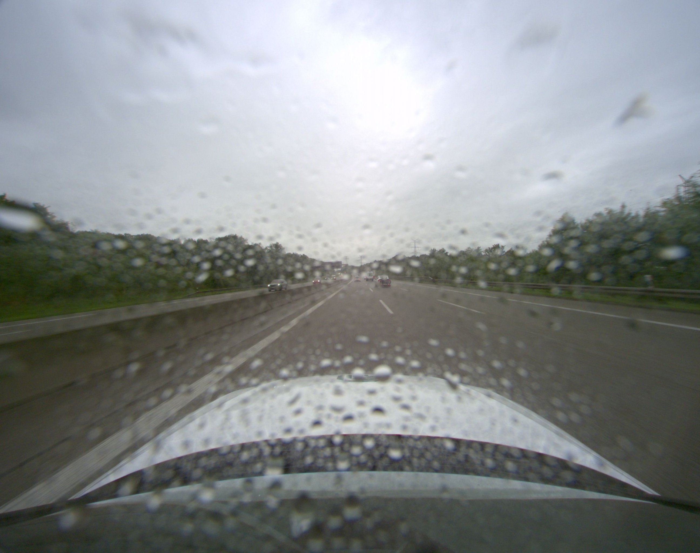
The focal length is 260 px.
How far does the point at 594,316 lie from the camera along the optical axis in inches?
352

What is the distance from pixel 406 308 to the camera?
39.7 feet

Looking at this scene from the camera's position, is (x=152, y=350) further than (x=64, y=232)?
No

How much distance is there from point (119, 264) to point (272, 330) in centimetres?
4035

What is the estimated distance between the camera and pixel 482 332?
685 cm

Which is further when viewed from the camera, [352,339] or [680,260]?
[680,260]

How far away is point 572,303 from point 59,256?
136ft

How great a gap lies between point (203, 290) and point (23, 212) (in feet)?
69.4

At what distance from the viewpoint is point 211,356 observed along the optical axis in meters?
5.21

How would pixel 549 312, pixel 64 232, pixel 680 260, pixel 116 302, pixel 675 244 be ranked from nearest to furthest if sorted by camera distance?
pixel 549 312
pixel 680 260
pixel 675 244
pixel 116 302
pixel 64 232

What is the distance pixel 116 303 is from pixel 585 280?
4241 cm

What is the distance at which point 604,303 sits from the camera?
12340 mm

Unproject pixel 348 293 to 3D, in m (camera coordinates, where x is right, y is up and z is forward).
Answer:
(-0.58, -1.64, 23.84)

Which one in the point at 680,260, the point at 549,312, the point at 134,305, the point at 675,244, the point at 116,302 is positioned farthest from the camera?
the point at 116,302

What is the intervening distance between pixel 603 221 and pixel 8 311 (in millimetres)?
42910

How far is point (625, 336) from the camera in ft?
19.9

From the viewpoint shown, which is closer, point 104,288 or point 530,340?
point 530,340

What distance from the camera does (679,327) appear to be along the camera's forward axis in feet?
22.4

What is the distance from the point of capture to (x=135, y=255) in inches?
1518

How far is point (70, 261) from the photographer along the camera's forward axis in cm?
2589

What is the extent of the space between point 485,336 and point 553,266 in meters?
21.8

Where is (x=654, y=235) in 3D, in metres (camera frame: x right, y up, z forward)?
(17.98, 2.31, 15.72)

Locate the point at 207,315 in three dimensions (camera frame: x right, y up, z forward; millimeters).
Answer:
(-4415, -1200, 7846)
